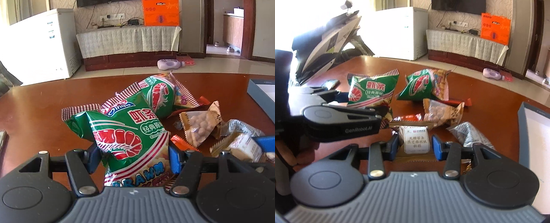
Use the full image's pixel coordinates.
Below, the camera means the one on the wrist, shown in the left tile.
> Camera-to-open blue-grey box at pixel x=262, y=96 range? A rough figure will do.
29 cm
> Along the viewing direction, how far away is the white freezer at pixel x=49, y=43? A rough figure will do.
143 cm
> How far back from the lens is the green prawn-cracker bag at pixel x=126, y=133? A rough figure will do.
12 cm
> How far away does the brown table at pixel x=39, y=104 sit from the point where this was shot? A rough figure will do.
38 cm
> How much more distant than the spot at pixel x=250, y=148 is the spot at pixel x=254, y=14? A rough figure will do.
152 cm
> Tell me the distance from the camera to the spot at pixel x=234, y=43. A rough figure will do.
259 cm
